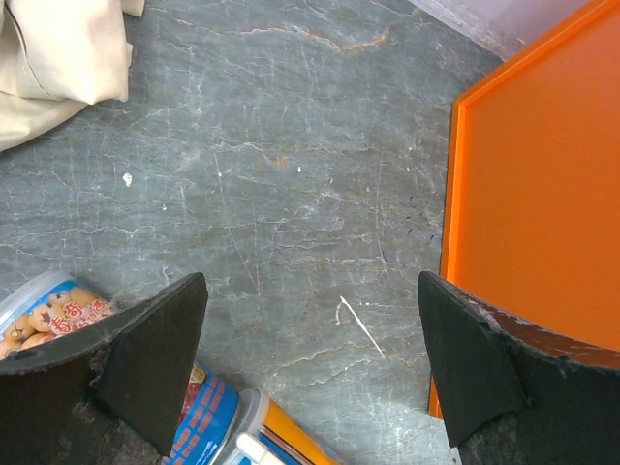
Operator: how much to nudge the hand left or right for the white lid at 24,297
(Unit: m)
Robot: left by 0.154 m
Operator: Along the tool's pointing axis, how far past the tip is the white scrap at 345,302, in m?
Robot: approximately 0.088 m
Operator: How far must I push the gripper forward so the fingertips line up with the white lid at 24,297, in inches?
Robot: approximately 0.9 in
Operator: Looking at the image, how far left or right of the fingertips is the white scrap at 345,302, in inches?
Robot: right by 1.2 in
